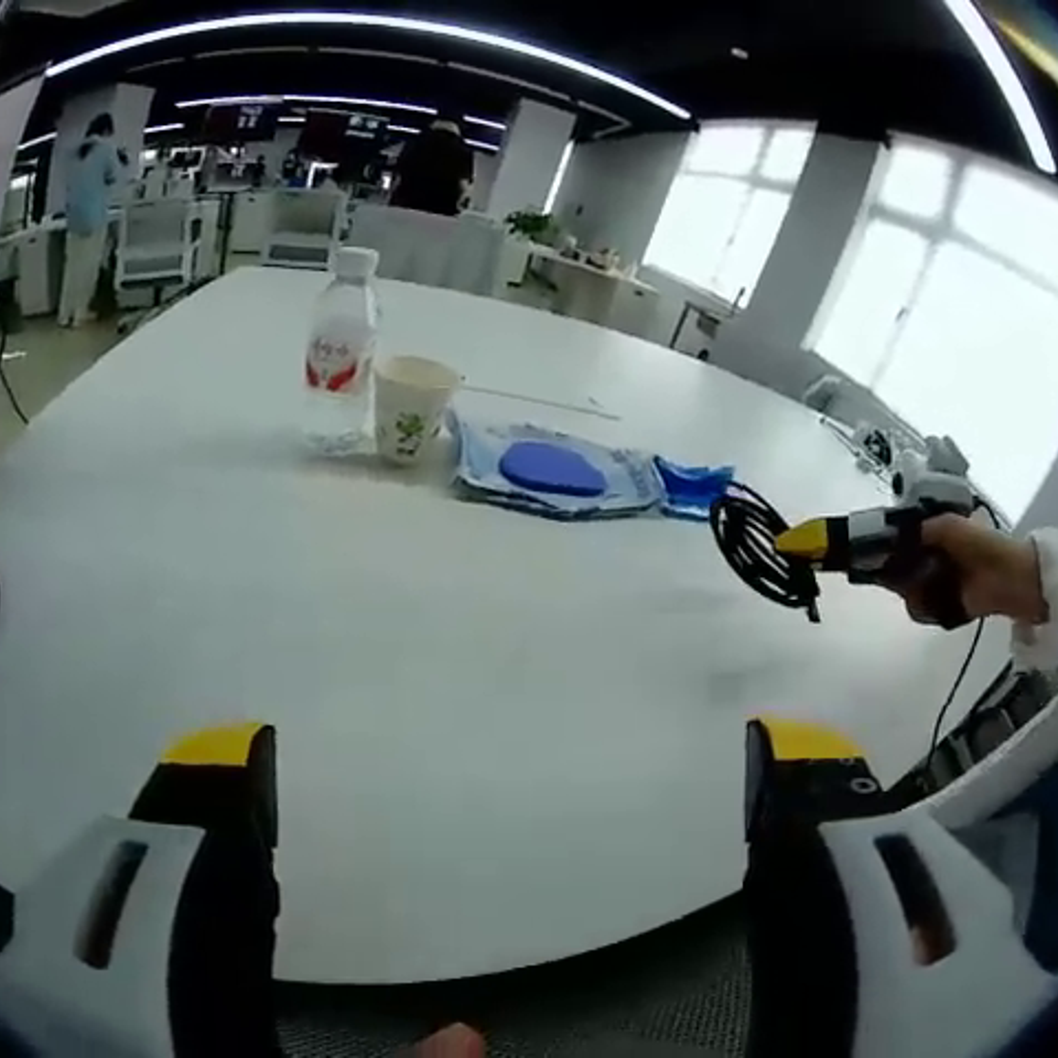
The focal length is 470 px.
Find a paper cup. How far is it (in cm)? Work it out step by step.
Position in the image: (411, 406)
Edges: (375, 409), (446, 409)
Size in the image = 446 - 375 = 71 px
Actual size: about 5.9 cm
Depth = focal length * actual size / size in the image = 470 * 5.9 / 71 = 39.1 cm
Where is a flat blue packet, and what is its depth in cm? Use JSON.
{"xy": [552, 470], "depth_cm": 44.2}
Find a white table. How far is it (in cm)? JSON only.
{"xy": [342, 638], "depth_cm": 25.2}
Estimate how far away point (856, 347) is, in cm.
200.5
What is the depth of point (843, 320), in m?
2.070
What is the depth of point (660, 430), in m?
0.655
